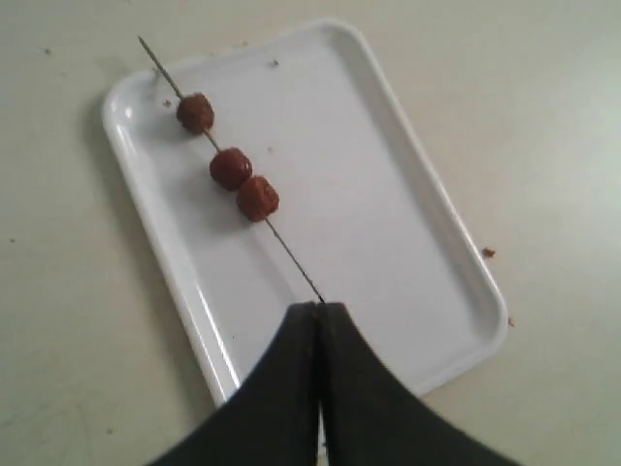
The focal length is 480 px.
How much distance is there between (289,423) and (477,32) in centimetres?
39.4

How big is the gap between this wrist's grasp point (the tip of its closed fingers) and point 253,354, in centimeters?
18.2

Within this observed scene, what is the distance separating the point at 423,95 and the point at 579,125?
131mm

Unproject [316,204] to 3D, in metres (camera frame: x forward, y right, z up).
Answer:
(0.325, 0.005, 0.005)

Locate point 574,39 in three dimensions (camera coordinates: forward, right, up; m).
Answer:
(0.409, 0.225, 0.146)

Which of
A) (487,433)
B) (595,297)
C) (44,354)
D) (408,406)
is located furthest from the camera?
(595,297)

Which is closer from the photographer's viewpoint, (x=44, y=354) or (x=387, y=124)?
(x=44, y=354)

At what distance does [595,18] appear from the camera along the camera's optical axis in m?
0.420

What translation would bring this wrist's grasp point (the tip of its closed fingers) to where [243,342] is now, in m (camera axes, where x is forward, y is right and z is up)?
(0.171, -0.042, -0.048)

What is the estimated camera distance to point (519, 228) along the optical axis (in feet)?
1.140

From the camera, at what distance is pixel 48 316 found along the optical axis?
0.912ft

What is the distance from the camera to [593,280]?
1.134ft

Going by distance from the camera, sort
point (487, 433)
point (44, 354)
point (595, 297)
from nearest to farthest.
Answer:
point (44, 354)
point (487, 433)
point (595, 297)

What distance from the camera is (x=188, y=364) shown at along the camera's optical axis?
11.16 inches

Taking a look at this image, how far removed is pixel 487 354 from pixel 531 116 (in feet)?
0.623

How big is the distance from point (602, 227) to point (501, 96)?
0.124 m

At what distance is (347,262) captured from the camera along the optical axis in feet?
1.040

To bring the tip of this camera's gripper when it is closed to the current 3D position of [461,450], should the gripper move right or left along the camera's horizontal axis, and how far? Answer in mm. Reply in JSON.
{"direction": "right", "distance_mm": 17}

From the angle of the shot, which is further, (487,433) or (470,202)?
(470,202)

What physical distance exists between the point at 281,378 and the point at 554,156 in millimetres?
356

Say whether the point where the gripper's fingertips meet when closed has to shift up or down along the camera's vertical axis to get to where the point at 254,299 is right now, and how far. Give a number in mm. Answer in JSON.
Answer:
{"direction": "down", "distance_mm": 23}

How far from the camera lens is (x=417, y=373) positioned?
0.996ft

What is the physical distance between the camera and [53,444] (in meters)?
0.260

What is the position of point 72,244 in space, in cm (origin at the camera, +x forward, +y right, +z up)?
(29.2, -14.3, -2.0)

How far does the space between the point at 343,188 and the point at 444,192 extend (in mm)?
71

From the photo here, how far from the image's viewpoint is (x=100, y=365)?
27.5cm
